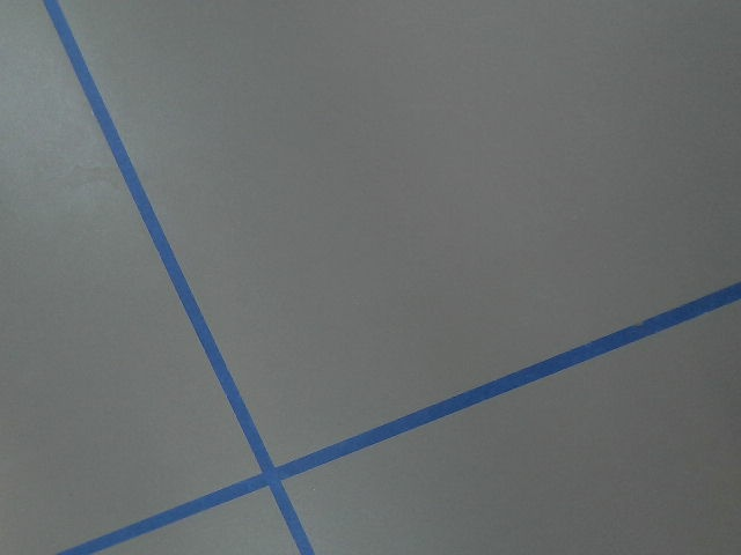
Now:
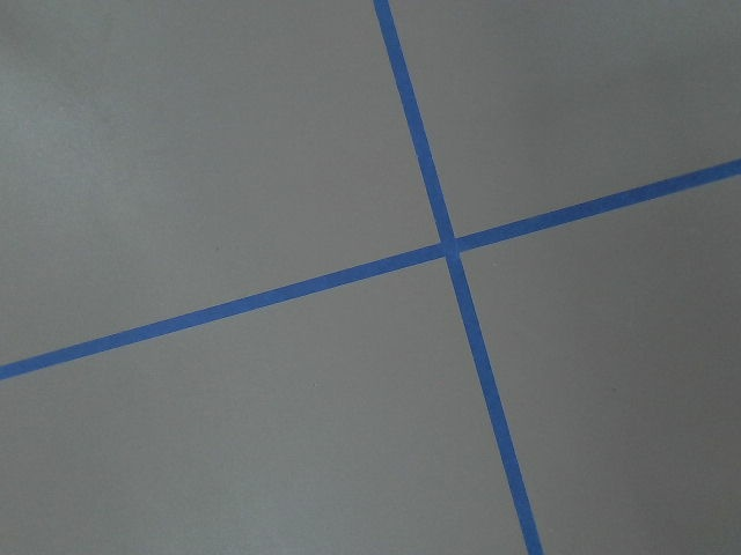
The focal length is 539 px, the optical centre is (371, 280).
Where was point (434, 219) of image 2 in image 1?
[254, 449]
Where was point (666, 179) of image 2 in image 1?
[462, 391]
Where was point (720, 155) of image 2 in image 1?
[512, 361]
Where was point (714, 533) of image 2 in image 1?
out of view
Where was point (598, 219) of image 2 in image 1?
[404, 435]
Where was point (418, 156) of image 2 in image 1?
[229, 393]
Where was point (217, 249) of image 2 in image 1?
[72, 494]
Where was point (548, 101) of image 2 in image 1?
[338, 328]
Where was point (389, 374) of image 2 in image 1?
out of view
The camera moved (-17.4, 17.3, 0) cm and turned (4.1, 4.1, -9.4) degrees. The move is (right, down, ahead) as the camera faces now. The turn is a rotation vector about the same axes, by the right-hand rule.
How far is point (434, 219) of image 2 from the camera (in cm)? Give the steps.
In image 1: (254, 449)
Lens distortion: small
With the camera's turn undone = (254, 449) rotated by (-4.1, -4.1, 9.4) degrees = (179, 470)
Parallax in x = 179 - 434 = -255 px
Pixels from centre = 179 - 371 = -192 px
Depth = (focal length * move right - pixels from centre * move ahead) / parallax = (539 * (-17.4) - (-192) * 0) / (-255) = (-9378.6 - 0) / (-255) = -9378.6 / (-255) = 36.8 cm
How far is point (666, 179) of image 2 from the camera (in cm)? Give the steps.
In image 1: (462, 391)
Lens distortion: small
With the camera's turn undone = (462, 391) rotated by (-4.1, -4.1, 9.4) degrees = (402, 441)
Parallax in x = 402 - 666 = -264 px
Pixels from centre = 402 - 371 = 31 px
Depth = (focal length * move right - pixels from centre * move ahead) / parallax = (539 * (-17.4) - 31 * 0) / (-264) = (-9378.6 - 0) / (-264) = -9378.6 / (-264) = 35.5 cm
